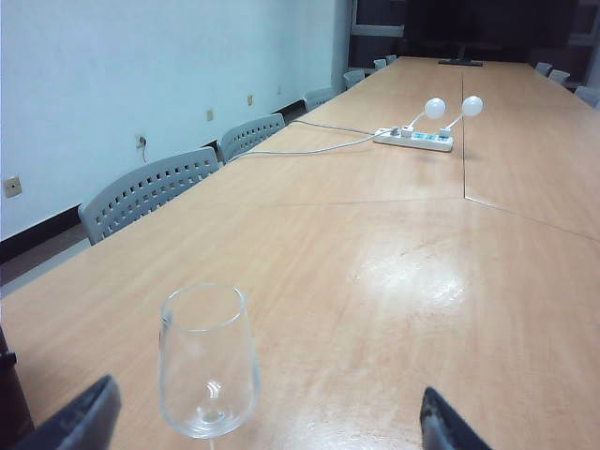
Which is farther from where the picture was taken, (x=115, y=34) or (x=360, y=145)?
(x=115, y=34)

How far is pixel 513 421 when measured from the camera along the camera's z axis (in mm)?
493

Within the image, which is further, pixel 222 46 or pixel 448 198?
pixel 222 46

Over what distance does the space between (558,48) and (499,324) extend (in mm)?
5131

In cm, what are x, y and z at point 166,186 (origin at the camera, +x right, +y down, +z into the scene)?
(-37.1, -10.0, 113.8)

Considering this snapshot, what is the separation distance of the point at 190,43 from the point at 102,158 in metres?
1.239

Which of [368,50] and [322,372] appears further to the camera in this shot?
[368,50]

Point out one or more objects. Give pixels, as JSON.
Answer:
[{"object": "stemmed glass", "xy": [208, 360]}]

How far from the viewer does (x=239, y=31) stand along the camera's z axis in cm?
404.5

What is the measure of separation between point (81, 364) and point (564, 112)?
255.0 cm

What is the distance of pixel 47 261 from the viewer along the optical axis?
7.675 feet

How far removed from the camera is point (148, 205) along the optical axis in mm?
1058

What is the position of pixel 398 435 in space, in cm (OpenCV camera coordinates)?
(10.3, 23.3, 47.1)

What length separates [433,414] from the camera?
9.0 centimetres

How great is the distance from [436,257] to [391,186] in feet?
1.288

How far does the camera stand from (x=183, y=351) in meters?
0.285

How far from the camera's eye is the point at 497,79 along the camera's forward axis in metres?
3.570

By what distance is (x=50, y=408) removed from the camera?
488 mm
